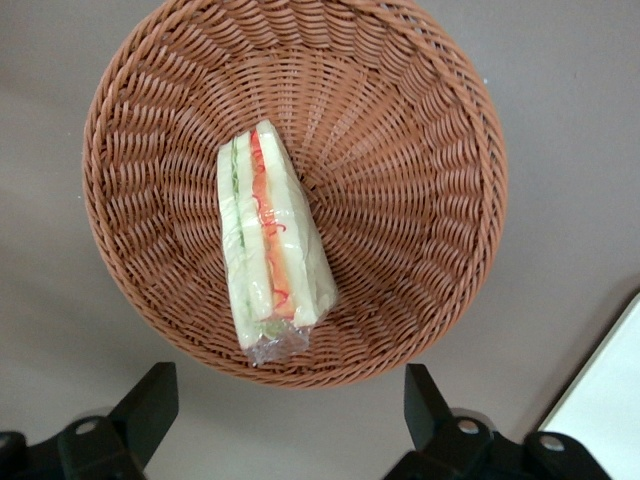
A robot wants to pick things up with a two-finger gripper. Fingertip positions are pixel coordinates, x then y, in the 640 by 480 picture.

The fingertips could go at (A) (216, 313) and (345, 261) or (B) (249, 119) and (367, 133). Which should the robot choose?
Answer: A

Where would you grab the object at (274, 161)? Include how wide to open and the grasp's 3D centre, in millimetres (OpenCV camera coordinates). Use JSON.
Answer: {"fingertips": [[218, 288], [322, 246]], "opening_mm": 72, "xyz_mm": [-33, 14, 236]}

